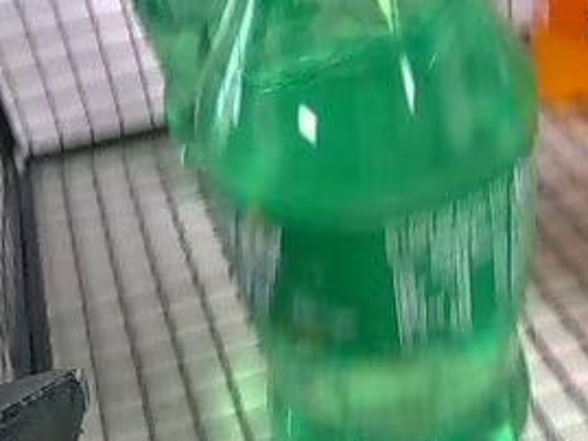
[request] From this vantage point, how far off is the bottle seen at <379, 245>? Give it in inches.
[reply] ~5.7 in
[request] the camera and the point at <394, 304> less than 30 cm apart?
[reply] yes
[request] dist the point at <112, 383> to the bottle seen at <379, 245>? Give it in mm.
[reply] ~128 mm
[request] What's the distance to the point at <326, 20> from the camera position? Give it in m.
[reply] ~0.137 m
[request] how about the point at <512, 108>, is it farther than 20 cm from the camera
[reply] no
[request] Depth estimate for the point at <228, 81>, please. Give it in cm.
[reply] ~14.8 cm
